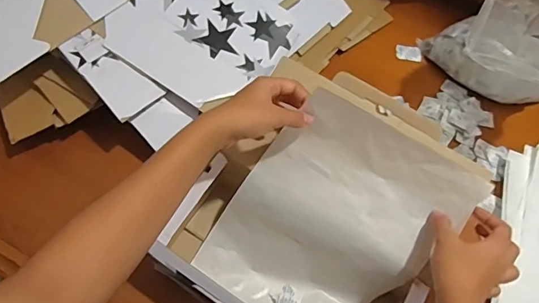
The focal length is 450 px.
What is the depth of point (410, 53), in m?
0.77
